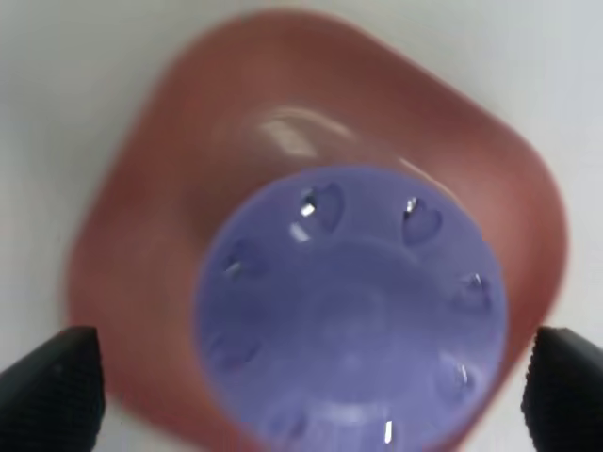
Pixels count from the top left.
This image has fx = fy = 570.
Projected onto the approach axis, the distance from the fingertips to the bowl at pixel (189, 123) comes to 8 cm.
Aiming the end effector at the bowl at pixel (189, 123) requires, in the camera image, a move up.
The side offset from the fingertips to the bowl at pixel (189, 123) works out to 4 cm to the left.
